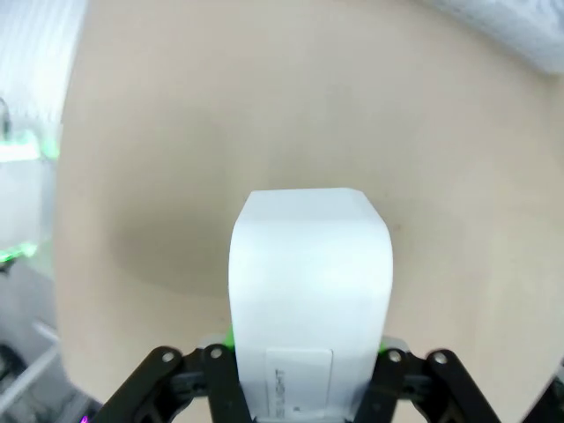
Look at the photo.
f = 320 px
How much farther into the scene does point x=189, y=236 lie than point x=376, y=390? 16.4 cm
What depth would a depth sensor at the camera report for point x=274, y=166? 22.7 cm
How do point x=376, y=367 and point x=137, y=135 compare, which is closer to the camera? point x=376, y=367
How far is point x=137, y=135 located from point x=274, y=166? 11.2 cm
